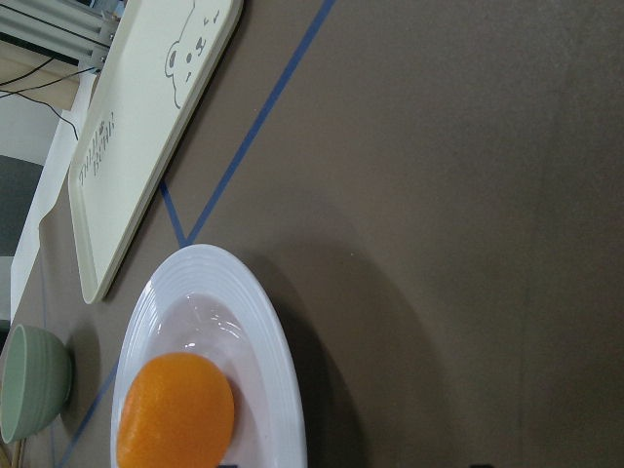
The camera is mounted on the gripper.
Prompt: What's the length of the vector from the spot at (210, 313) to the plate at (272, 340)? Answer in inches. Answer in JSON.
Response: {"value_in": 3.2}

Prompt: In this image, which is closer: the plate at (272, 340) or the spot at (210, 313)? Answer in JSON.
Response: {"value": "plate at (272, 340)"}

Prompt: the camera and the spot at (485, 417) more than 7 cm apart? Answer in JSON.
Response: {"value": true}

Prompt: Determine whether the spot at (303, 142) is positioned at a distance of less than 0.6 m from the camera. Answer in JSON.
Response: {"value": true}

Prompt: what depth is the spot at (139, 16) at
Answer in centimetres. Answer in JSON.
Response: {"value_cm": 53.4}

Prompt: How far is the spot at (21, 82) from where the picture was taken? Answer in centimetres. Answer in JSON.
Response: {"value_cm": 114.6}

